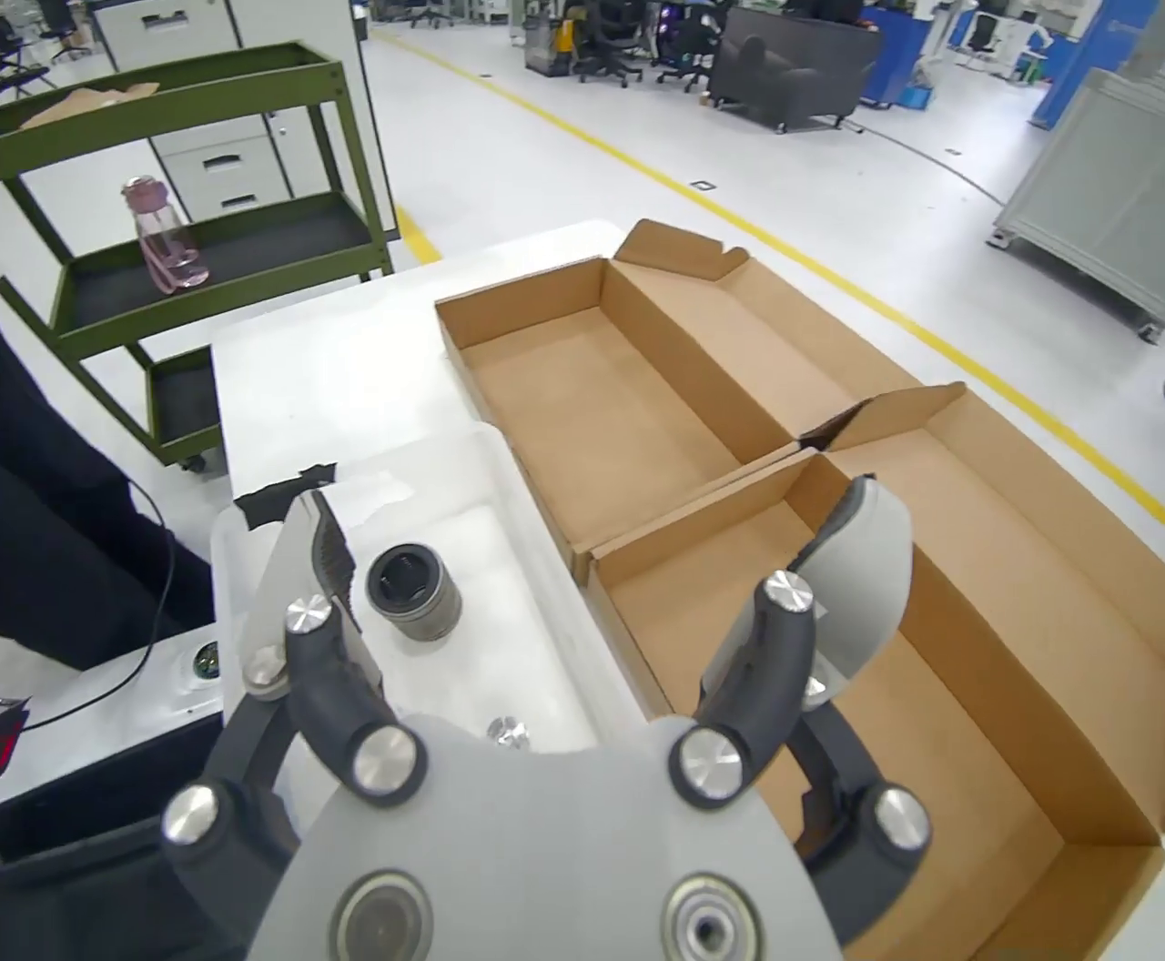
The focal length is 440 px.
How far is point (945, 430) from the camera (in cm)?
42.0
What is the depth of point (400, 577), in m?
0.301
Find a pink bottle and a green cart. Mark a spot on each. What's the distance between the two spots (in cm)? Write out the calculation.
Pink bottle: at (165, 237), depth ~ 85.0 cm
Green cart: at (182, 116), depth ~ 63.3 cm
Difference in the image plane ~ 23.4 cm
Depth difference = 85.0 - 63.3 = 21.7 cm
Distance = sqrt(difference in the image plane**2 + depth difference**2) = sqrt(23.4**2 + 21.7**2) = 31.9 cm
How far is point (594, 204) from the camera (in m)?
2.001
